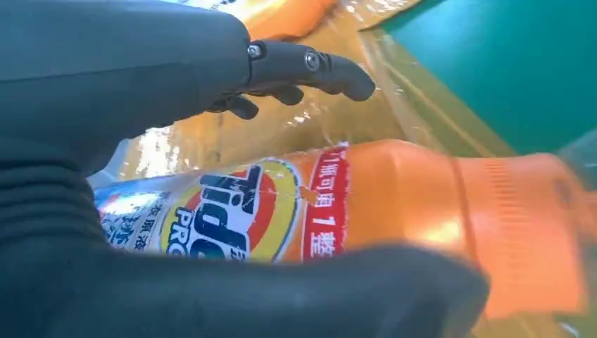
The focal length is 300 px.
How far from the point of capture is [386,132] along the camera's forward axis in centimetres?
20.8

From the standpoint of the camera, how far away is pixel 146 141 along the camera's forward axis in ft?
1.190

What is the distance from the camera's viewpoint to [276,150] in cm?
25.0

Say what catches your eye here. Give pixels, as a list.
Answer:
- bottle [393,196]

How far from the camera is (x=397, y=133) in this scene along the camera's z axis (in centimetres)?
20.3
